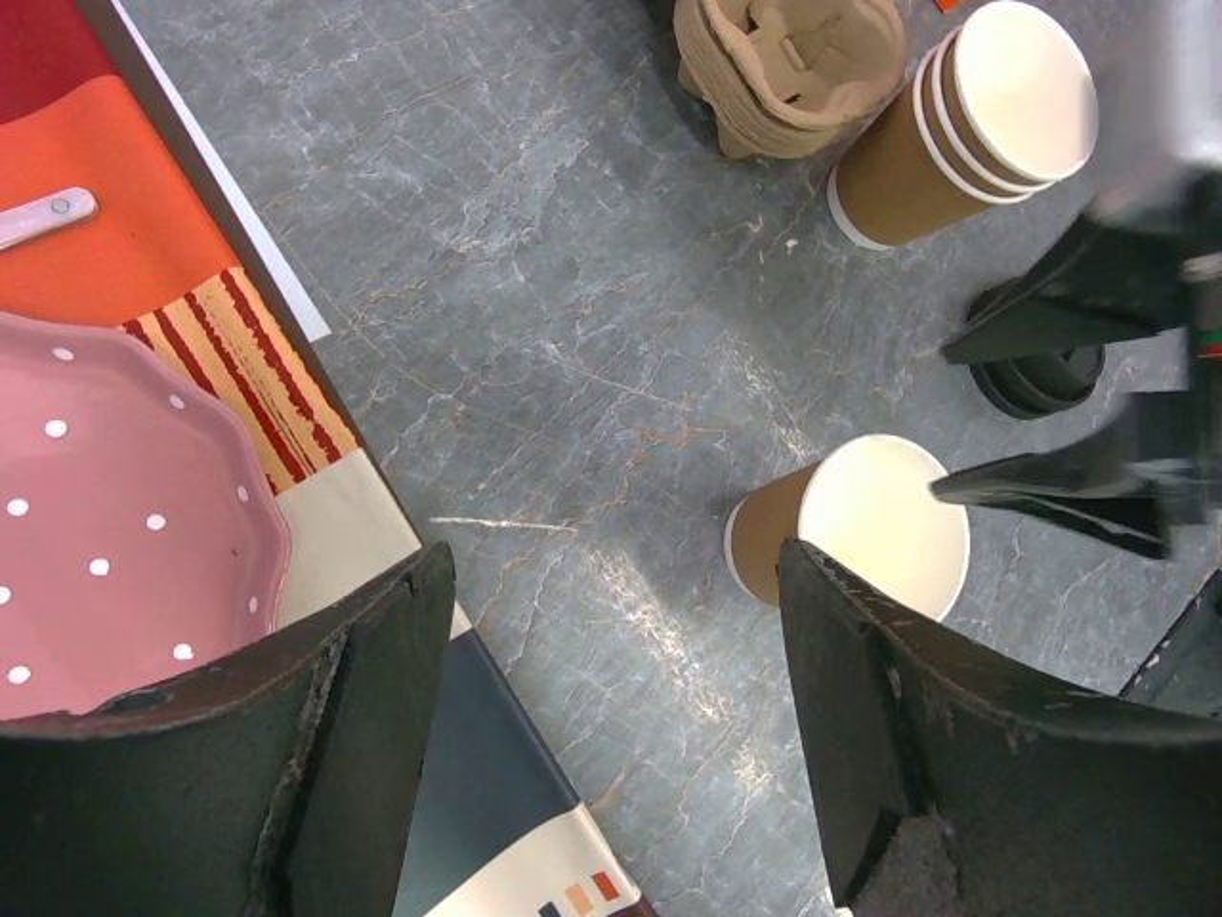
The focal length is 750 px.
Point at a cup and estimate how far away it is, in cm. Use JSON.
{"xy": [863, 505], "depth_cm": 31.0}
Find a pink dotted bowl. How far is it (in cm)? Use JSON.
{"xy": [142, 524], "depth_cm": 29.1}
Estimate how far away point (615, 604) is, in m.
0.365
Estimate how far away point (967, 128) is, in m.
0.337
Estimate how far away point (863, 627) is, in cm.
9.8
